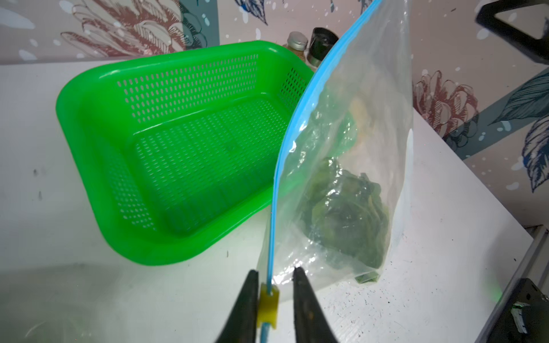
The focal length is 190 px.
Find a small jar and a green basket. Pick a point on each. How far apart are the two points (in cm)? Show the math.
Small jar: at (296, 45), depth ≈ 39.5 cm
Green basket: at (174, 124), depth ≈ 35.1 cm
Gap across the image ≈ 27.8 cm
Depth gap = 39.5 − 35.1 = 4.4 cm
Distance = √(gap across the image² + depth gap²) = √(27.8² + 4.4²) = 28.1 cm
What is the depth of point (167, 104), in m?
0.330
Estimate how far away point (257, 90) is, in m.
0.439
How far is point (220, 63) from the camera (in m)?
0.348
